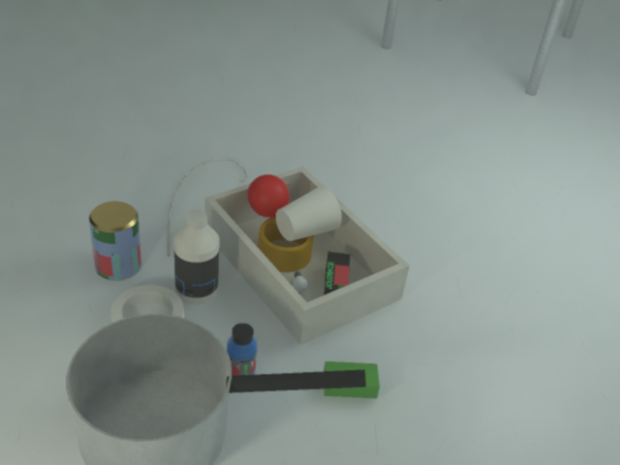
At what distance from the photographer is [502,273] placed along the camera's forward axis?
132.1cm

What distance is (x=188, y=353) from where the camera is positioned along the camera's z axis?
41.49 inches

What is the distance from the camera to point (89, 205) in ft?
4.451

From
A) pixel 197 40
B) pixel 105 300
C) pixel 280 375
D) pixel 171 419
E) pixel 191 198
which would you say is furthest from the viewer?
pixel 197 40

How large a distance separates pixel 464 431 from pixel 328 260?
0.349 meters

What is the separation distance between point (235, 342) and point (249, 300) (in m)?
0.179

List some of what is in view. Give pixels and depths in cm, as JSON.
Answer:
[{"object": "can", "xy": [115, 240], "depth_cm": 116.2}, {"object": "pot", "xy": [165, 391], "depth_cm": 106.0}, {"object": "cup", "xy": [309, 215], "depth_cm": 122.3}]

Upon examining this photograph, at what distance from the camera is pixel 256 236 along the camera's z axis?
133.0cm

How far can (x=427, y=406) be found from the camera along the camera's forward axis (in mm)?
1088

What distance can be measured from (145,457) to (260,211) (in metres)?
0.496

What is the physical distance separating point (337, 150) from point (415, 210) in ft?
0.753

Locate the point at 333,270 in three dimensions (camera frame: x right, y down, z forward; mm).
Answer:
(38, 61, 1228)

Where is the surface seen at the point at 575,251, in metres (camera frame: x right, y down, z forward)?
(0.482, 0.034, 1.387)

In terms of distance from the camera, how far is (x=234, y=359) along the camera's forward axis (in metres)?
1.053

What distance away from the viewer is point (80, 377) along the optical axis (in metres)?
0.982

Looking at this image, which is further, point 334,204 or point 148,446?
point 334,204

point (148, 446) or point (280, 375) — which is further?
point (280, 375)

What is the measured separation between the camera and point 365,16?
2073mm
